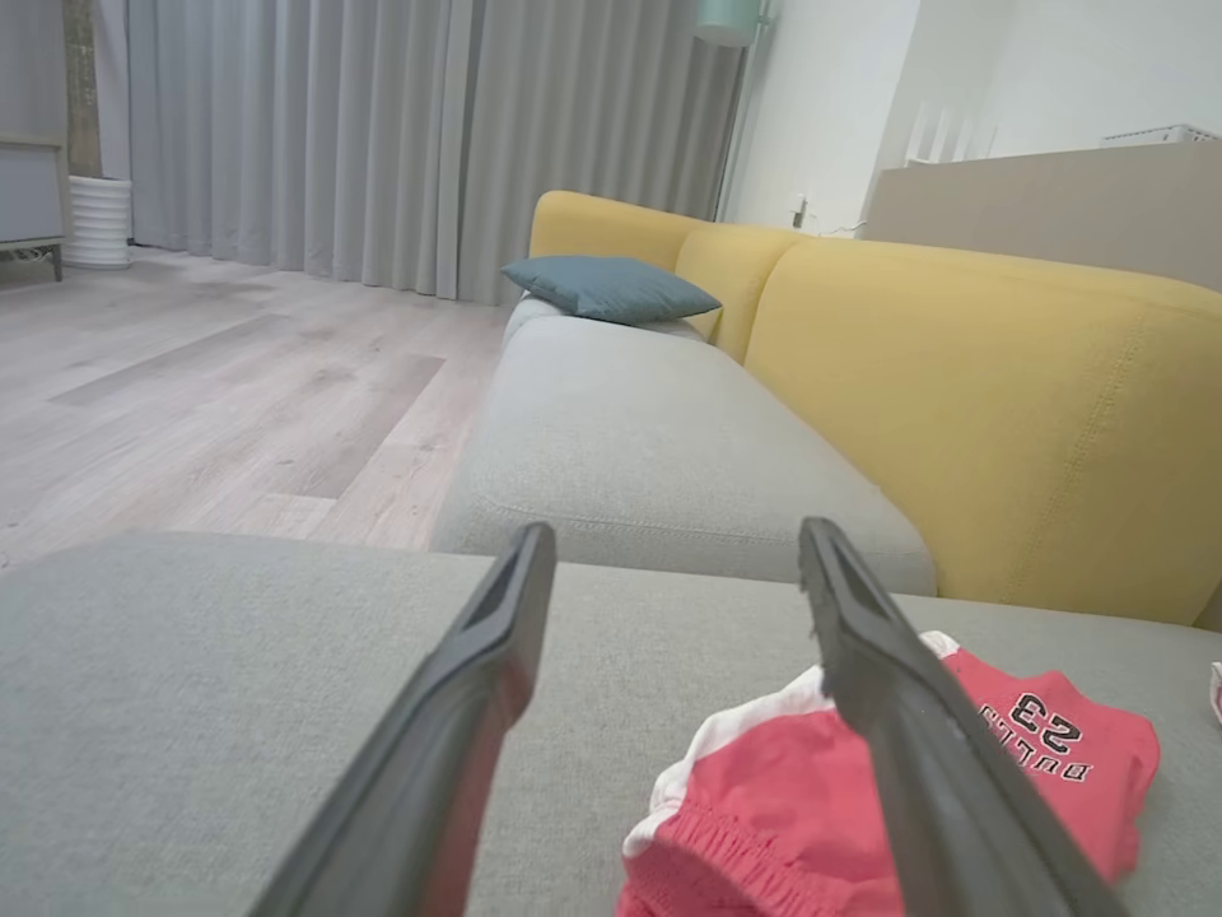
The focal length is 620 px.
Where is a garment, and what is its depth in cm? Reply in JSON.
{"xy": [759, 838], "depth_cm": 20.3}
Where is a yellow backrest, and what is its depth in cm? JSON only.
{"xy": [1059, 403], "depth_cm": 64.0}
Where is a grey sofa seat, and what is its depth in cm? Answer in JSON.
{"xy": [115, 721], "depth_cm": 25.9}
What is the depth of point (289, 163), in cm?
316.4
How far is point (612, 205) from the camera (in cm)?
274.0
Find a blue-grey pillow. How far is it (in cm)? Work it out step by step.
Location: (618, 291)
Opposite edges: (520, 287), (707, 293)
Size in pixels = √((707 - 520)² + (293 - 287)²) = 187 px
Physical size ≈ 53.7 cm
Distance from the camera = focal length × physical size / size in pixels = 620 × 53.7 / 187 = 178.0 cm
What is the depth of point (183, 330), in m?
2.00
